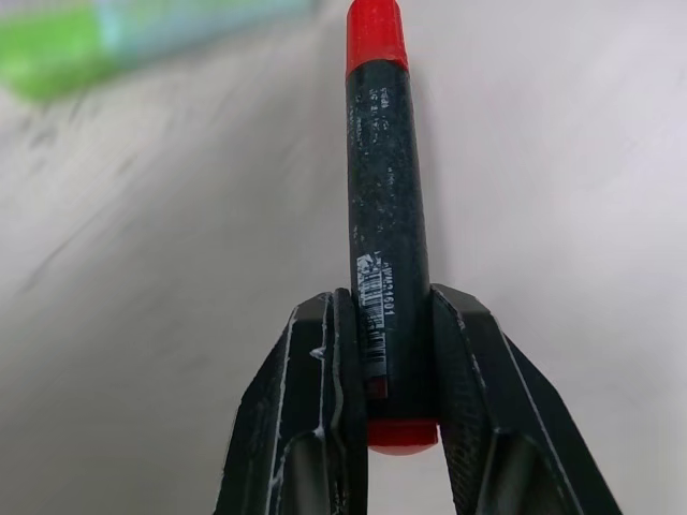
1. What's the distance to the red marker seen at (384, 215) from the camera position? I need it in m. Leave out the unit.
0.094
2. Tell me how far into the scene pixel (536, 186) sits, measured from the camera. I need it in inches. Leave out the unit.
5.4
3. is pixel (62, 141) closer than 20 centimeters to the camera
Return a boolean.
True
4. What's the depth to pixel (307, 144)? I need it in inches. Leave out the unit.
5.6
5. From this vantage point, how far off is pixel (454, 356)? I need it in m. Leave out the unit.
0.072
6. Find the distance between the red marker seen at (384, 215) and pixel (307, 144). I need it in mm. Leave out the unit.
60
